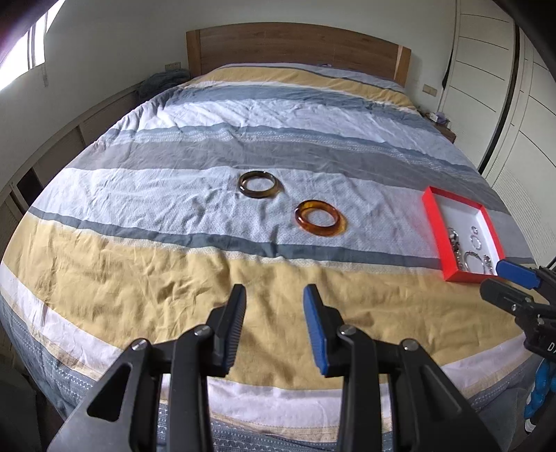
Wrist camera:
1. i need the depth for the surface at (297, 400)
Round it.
around 17 cm
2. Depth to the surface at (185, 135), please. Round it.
around 55 cm
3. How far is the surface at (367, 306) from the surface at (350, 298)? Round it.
around 3 cm
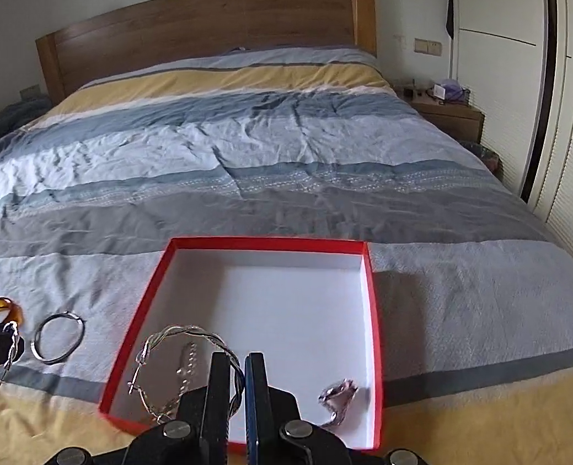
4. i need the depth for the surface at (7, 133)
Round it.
around 140 cm
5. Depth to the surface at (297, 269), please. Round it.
around 36 cm
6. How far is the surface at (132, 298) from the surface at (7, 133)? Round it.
around 189 cm
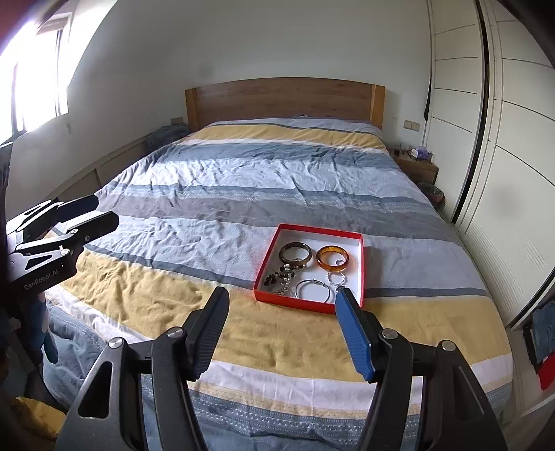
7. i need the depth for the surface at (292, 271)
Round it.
around 45 cm
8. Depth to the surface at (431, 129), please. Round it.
around 144 cm
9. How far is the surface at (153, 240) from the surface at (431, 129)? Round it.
around 222 cm
